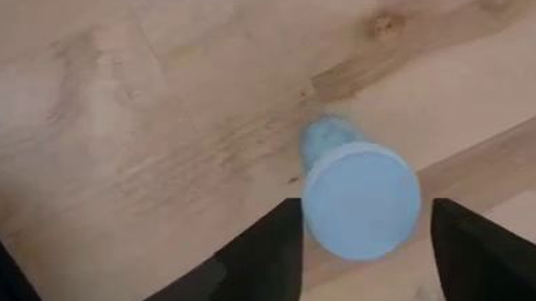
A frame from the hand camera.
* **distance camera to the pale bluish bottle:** 8 centimetres.
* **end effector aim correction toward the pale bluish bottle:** Left: 0 centimetres / up: 2 centimetres.
